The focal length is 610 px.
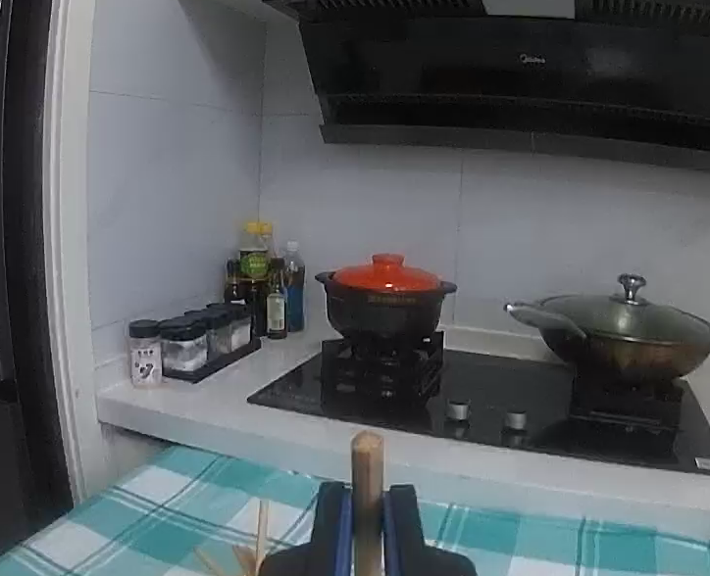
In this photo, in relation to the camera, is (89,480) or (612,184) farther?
(612,184)

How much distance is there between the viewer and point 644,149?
1.049m

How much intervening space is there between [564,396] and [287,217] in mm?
747

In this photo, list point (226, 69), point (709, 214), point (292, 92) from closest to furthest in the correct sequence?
1. point (709, 214)
2. point (226, 69)
3. point (292, 92)

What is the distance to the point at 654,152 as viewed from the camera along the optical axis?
3.401 ft

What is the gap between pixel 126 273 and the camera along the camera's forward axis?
0.993 meters

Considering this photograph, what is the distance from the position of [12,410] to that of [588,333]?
0.972 m

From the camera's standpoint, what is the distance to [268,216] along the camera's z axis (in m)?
1.415

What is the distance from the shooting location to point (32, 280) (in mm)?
860

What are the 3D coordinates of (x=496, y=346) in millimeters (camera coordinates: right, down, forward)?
(300, 121, 1249)

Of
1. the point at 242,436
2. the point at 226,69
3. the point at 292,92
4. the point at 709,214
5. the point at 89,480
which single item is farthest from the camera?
the point at 292,92

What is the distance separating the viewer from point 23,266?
2.836ft

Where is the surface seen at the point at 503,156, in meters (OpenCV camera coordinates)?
(0.307, -0.278, 1.210)

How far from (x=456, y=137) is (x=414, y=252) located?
27.4 centimetres

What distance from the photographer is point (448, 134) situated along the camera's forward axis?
3.856 feet

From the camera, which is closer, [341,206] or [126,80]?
[126,80]

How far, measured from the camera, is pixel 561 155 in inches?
44.55

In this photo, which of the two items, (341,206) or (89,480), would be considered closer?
(89,480)

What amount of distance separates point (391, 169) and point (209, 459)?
747 millimetres

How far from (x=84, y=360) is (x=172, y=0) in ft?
2.208

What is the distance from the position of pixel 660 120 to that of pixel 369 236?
0.670m

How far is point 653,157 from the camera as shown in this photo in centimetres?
107.7

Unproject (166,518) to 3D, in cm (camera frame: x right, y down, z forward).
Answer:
(-23.8, 28.5, 68.8)
